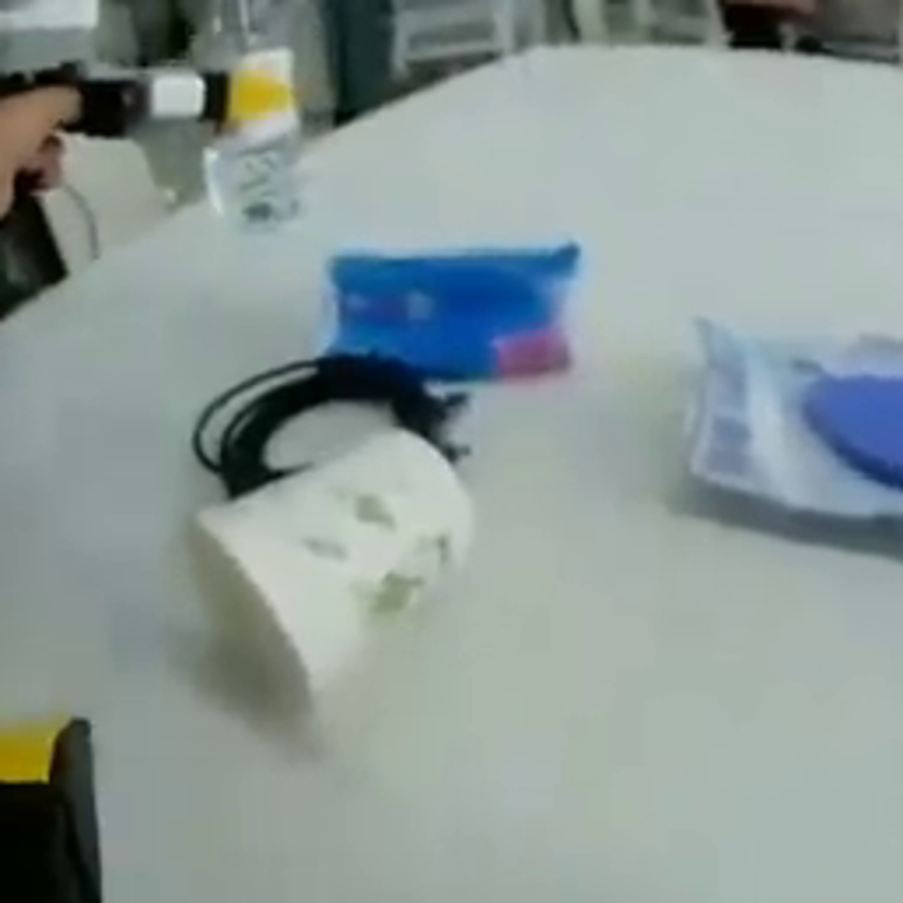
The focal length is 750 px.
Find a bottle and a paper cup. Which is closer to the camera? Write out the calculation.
Bottle: pixel (253, 159), depth: about 37.3 cm
Paper cup: pixel (323, 558), depth: about 20.7 cm
Comparison: 20.7 < 37.3
Answer: paper cup
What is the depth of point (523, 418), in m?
0.336
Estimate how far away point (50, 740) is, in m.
0.087
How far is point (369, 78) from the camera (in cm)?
328.5
